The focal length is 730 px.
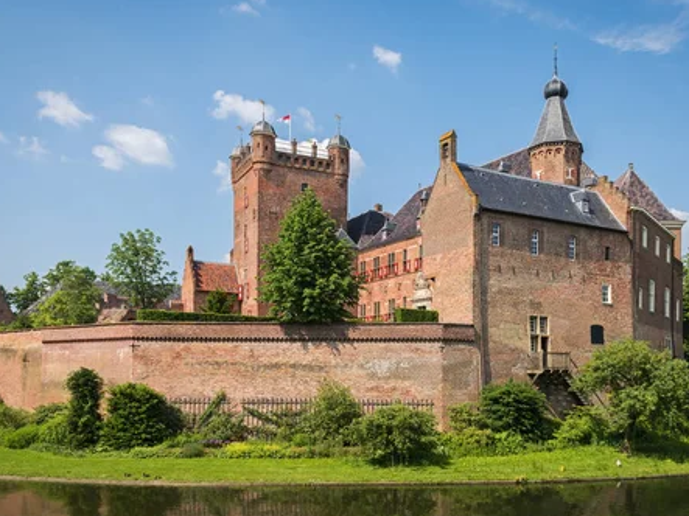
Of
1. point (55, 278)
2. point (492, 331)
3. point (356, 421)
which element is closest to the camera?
point (356, 421)

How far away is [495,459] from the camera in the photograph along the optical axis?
27.5 metres

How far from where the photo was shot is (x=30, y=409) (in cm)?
3705

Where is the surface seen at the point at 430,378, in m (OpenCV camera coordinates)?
(3.72, 5.24, 31.42)

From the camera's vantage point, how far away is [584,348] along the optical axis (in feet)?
117

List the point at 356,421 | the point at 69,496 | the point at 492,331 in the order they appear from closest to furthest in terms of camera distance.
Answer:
1. the point at 69,496
2. the point at 356,421
3. the point at 492,331

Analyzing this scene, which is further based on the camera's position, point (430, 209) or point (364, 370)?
point (430, 209)

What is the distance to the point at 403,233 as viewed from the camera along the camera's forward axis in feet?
146

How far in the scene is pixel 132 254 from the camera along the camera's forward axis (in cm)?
5121

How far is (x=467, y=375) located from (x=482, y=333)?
2161 mm

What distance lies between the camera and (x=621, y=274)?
1475 inches

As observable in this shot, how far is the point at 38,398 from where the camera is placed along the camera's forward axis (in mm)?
36857

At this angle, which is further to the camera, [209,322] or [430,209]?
[430,209]

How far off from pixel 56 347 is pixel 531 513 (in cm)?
2474

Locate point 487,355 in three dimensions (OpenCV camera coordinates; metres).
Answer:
(6.52, 4.42, 32.86)

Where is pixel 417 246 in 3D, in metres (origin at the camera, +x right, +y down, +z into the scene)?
(4.29, -0.68, 42.59)

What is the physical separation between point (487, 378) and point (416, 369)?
143 inches

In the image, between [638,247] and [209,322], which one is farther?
[638,247]

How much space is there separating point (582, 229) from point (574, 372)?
288 inches

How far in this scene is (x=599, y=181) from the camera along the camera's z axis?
3963cm

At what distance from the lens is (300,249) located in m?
31.8

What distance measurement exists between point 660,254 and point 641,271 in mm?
4086

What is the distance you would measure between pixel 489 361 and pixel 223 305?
16.0 metres
